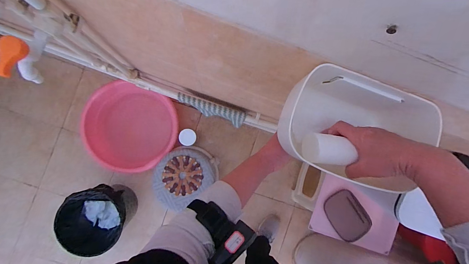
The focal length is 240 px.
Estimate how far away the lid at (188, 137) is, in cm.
95.6
